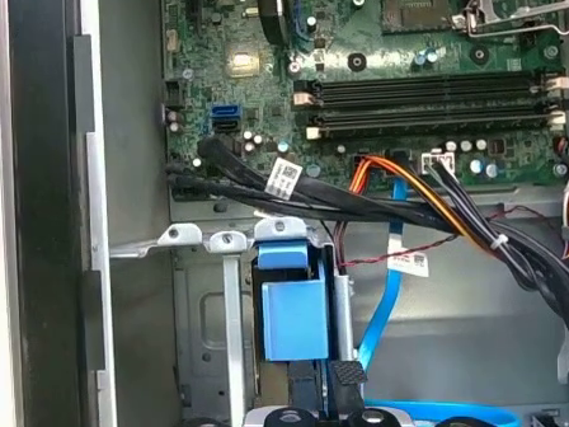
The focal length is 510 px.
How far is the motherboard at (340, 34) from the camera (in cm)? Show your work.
Physical size ≈ 24.0 cm
Endpoints: (164, 34), (559, 34)
Size in pixels = 559 − 164 = 395 px
Depth = focal length × physical size ÷ size in pixels = 510 × 24.0 ÷ 395 = 31.0 cm
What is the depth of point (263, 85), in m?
0.31
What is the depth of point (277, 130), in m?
0.31
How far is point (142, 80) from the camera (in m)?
0.28
